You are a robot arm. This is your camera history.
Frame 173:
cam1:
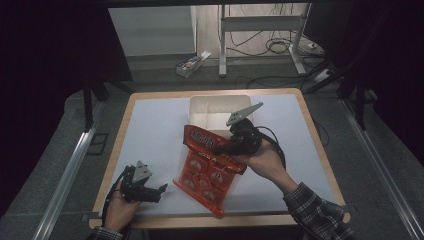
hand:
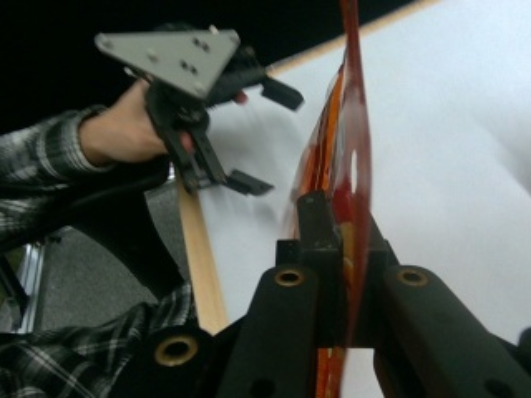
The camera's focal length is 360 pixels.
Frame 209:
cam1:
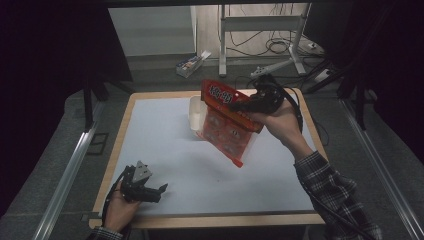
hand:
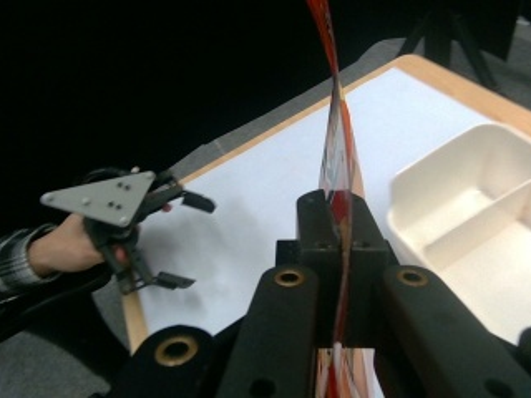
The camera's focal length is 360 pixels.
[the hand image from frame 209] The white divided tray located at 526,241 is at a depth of 33.4 cm.
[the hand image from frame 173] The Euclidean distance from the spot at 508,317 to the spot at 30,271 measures 148.9 cm.
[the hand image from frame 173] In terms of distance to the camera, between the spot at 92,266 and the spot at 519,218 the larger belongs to the spot at 92,266.
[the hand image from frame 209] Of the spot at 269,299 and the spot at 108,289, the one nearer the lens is the spot at 269,299.
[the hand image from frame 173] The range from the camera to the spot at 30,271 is 133.4 cm.
